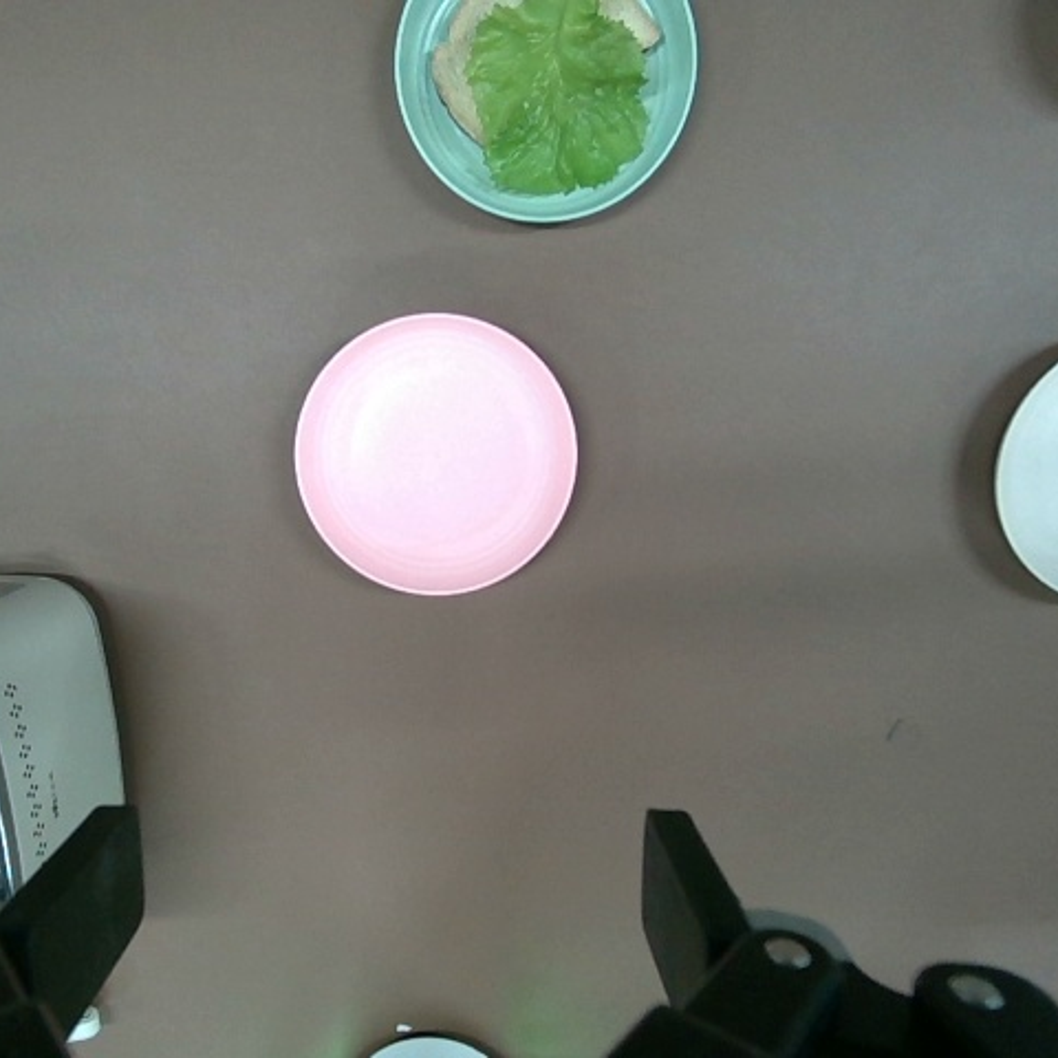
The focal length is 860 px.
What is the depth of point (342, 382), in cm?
60.5
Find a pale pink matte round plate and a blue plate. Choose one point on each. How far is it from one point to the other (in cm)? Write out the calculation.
Pale pink matte round plate: at (435, 430), depth ≈ 62.1 cm
Blue plate: at (455, 159), depth ≈ 57.8 cm
Gap in the image plane ≈ 18.0 cm
Depth gap = 62.1 − 57.8 = 4.3 cm
Total distance = √(gap in the image plane² + depth gap²) = √(18.0² + 4.3²) = 18.5 cm
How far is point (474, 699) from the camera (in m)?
0.66
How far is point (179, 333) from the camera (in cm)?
61.6
